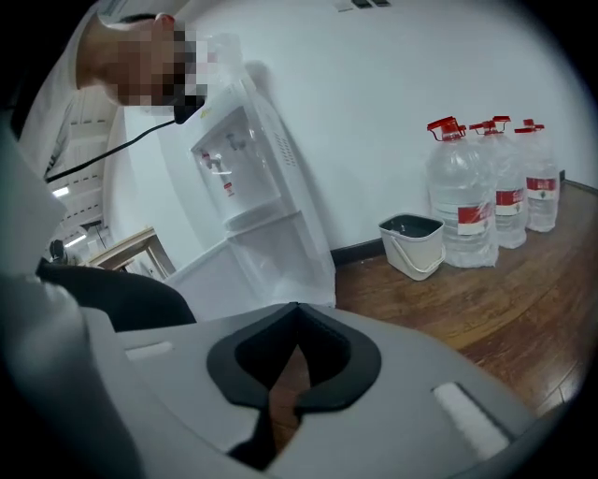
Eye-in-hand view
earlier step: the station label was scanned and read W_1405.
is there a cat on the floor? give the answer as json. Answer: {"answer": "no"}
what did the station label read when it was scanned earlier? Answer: it read W_1405.
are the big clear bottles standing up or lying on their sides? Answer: they're standing upright.
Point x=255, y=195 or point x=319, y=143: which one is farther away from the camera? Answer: point x=319, y=143
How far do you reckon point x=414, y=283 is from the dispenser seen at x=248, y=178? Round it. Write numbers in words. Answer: seventy-two centimetres
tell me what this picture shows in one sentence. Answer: a gripper's view of a room with a white water dispenser, a small bucket and some big clear bottles on a wood-look floor, with a person at the upper left.
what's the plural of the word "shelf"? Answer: the plural of "shelf" is "shelves".
